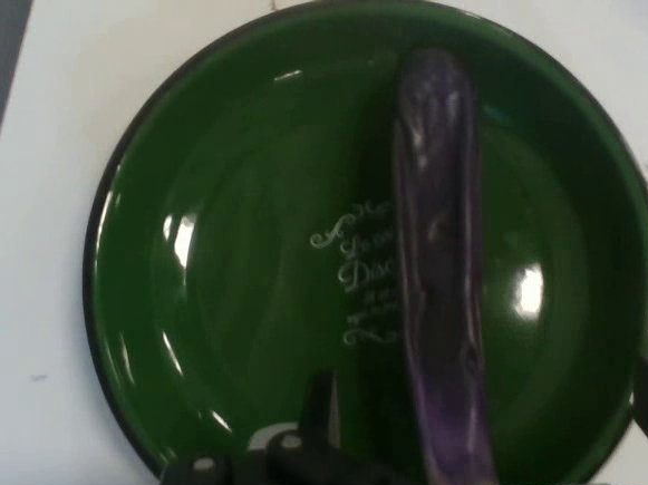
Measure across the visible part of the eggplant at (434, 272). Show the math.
Actual size ≈ 2.9 cm
Opposite edges: (401, 274), (480, 270)
Size in pixels = √((480 − 401)² + (274 − 270)²) = 79 px
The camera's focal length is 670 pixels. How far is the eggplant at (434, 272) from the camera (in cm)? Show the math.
Depth = focal length × actual size ÷ size in pixels = 670 × 2.9 ÷ 79 = 24.6 cm
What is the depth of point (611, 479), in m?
0.27
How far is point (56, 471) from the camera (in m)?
0.27
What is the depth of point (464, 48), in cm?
28.0
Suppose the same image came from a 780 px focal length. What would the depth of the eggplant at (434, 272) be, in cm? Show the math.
Depth = focal length × actual size ÷ size in pixels = 780 × 2.9 ÷ 79 = 28.6 cm
